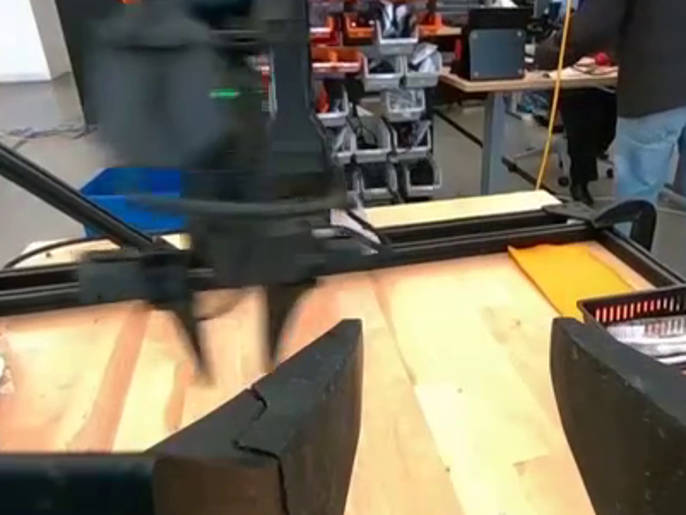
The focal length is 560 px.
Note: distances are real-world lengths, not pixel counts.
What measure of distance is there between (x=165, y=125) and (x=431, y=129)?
2097mm

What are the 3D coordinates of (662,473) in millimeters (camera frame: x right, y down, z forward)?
(39, 27, 65)

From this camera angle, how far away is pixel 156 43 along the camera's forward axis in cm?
26.3

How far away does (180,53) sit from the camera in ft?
0.870

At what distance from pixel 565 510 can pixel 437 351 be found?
18.5 cm

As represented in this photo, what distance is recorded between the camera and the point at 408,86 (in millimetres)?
2118

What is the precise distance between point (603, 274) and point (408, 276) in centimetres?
22.1

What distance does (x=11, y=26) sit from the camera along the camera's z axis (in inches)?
185.27

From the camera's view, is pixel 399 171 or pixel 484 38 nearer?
pixel 484 38

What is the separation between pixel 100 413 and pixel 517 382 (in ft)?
1.124

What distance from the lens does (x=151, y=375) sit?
20.00 inches

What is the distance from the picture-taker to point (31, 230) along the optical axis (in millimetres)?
2866

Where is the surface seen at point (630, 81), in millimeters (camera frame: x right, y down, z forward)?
(785, -482, 1422)

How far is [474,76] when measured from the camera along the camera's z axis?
82.18 inches

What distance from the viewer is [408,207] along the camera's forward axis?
2.613 ft

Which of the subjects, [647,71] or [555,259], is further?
[647,71]

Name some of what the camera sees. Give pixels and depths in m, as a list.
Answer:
- person [673, 74]: 1.345 m

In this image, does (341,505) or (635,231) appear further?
(635,231)
